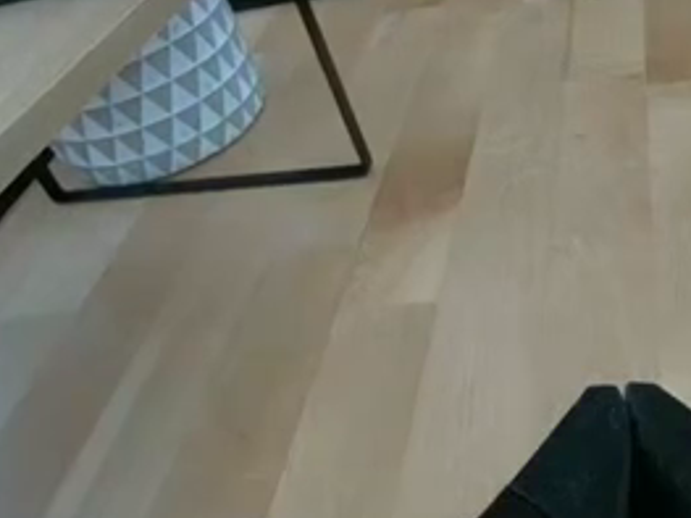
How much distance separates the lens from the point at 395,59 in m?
0.567

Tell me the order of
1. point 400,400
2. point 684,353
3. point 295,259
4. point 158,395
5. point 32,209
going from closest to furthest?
point 684,353 → point 400,400 → point 158,395 → point 295,259 → point 32,209

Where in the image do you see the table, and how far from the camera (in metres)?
[624,285], 0.337 metres

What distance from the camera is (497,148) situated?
448 mm

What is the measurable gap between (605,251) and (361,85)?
0.243 meters

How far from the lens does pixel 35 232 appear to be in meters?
0.535

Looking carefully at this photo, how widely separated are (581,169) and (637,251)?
2.84 inches

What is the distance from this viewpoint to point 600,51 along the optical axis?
49.3 cm

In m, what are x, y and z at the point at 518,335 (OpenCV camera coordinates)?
(0.070, 0.031, 0.337)

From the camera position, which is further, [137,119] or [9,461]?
[137,119]

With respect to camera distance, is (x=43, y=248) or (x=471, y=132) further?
(x=43, y=248)

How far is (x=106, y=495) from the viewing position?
1.153 feet

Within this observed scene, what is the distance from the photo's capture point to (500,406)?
312mm

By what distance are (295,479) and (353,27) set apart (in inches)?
15.44

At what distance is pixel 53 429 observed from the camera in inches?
15.46

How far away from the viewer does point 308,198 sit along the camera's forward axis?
0.469m

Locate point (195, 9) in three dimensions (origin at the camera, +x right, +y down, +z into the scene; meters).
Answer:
(-0.079, -0.140, 0.511)

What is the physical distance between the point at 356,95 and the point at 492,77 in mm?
88
